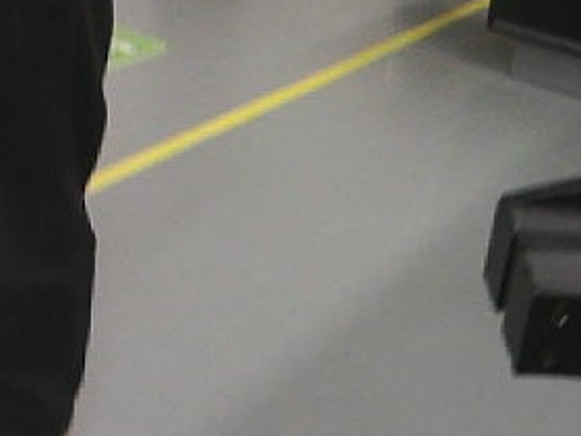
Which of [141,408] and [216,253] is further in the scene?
[216,253]

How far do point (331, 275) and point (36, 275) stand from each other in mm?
1107

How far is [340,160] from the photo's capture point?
9.703ft

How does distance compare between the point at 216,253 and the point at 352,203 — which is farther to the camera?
the point at 352,203

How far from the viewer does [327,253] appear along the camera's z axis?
2.480 meters

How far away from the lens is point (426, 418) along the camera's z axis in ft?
6.388

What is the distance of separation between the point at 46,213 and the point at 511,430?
41.92 inches

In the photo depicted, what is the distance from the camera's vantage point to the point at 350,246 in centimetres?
252.0

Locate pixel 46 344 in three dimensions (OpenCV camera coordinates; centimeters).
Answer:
(-36.3, 18.8, 151.8)

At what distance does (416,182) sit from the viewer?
9.375ft

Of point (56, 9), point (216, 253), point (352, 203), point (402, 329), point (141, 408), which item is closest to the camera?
point (56, 9)

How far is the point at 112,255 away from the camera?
239.9 cm

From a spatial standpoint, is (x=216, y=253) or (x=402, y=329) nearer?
(x=402, y=329)

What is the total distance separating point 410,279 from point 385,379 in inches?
15.96

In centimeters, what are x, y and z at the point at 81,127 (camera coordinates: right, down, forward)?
(-24.4, -10.6, 120.3)

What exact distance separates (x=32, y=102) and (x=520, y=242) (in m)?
1.011

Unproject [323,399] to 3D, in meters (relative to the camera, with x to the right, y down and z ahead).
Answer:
(0.064, 0.358, 1.975)

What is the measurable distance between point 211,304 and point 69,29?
122.0cm

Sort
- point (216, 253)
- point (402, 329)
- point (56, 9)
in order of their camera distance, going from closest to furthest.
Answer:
1. point (56, 9)
2. point (402, 329)
3. point (216, 253)

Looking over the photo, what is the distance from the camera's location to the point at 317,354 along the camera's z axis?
2108 mm

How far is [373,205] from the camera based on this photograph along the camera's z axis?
272.3 centimetres

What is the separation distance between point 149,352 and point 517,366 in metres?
1.914

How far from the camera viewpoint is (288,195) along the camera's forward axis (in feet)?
8.975
